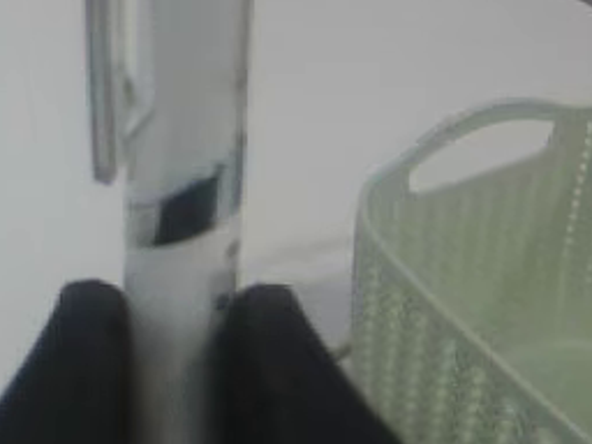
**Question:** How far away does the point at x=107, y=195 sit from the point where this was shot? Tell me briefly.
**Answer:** I'd estimate 48.1cm.

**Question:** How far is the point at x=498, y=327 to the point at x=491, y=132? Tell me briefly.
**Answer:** Looks like 15.2cm.

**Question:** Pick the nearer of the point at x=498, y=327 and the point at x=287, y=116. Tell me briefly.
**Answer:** The nearer one is the point at x=498, y=327.

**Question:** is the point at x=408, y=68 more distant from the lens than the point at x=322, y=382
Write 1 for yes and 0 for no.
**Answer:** 1

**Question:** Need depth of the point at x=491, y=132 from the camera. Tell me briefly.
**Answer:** 55.5cm.

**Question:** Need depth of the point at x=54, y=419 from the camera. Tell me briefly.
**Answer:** Depth: 9.1cm.

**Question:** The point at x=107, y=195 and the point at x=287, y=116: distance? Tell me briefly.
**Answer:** 11.1cm

